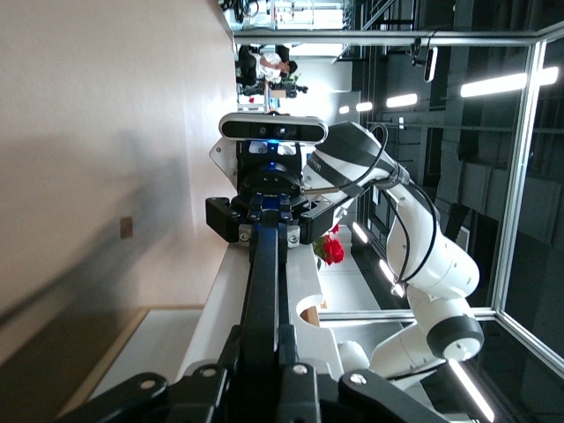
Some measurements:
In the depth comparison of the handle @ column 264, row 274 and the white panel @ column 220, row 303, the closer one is the handle.
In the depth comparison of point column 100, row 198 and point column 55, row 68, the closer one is point column 55, row 68.
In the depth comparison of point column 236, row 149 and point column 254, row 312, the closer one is point column 254, row 312.
